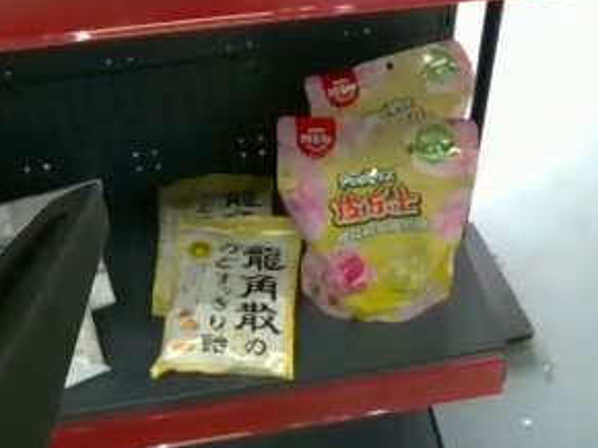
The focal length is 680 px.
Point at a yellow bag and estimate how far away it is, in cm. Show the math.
Position in the image: (236, 269)
Edge pixels: (175, 294), (294, 302)
Apparent size = sqrt((294 - 175)**2 + (302 - 294)**2) = 119 px
Actual size ~ 11.8 cm
Distance from the camera = focal length * actual size / apparent size = 680 * 11.8 / 119 = 67.4 cm
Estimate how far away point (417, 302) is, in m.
0.671
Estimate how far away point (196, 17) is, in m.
0.322
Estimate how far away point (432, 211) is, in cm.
59.9
